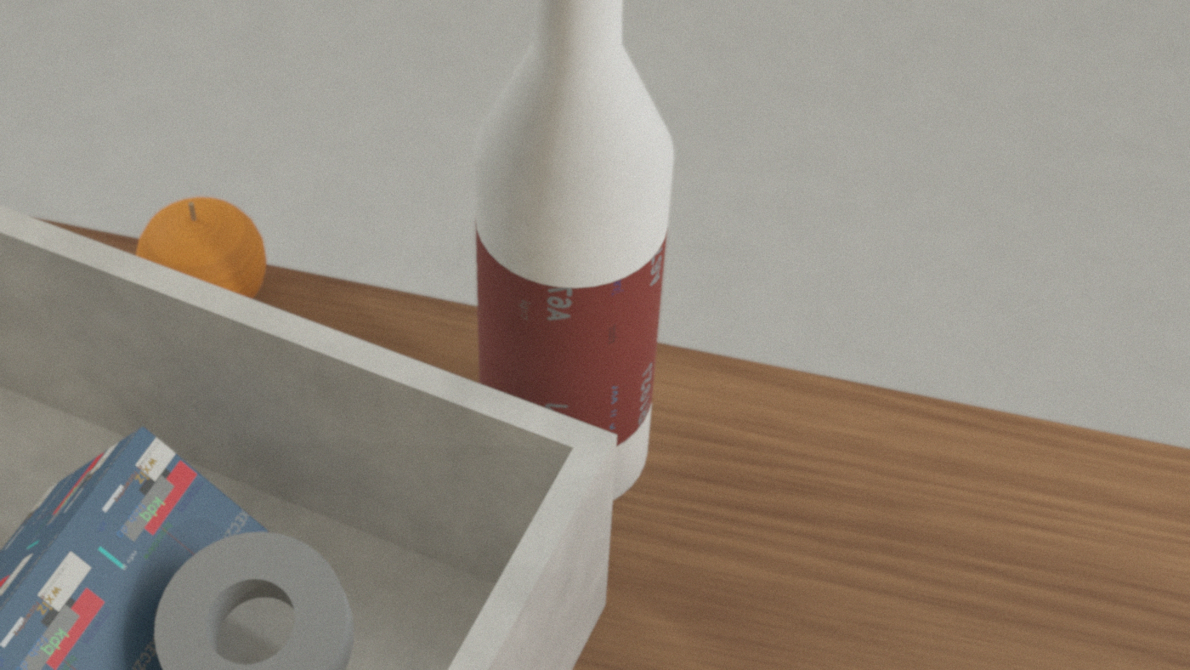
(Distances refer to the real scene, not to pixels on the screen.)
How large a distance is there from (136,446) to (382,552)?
0.143 meters

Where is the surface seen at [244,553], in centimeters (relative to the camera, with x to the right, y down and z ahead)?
(-12.7, 8.0, 67.7)

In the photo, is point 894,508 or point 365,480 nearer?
point 365,480

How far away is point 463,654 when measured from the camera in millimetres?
641

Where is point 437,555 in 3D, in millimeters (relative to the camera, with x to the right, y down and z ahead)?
(-68, 95, 800)

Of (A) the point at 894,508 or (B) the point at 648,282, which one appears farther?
(A) the point at 894,508

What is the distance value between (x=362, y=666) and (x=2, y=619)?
0.549ft

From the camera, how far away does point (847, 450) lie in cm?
85.3

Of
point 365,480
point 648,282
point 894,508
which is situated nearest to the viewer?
point 648,282

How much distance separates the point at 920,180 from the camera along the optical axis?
2.294 metres

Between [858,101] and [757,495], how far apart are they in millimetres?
1614

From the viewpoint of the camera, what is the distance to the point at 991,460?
33.53 inches

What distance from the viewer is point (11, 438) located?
838mm

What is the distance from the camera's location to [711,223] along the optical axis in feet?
7.335

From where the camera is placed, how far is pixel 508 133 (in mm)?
681

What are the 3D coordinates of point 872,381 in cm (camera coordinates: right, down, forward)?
(31.1, 5.2, 208.6)

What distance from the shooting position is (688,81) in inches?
94.38

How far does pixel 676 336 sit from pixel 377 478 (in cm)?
135.8

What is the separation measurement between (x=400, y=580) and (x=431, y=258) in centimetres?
140.6

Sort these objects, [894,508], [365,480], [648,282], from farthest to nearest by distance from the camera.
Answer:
1. [894,508]
2. [365,480]
3. [648,282]

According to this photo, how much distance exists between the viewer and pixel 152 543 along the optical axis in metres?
0.691

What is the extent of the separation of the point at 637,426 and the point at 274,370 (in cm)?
15.9

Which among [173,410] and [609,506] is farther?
[173,410]
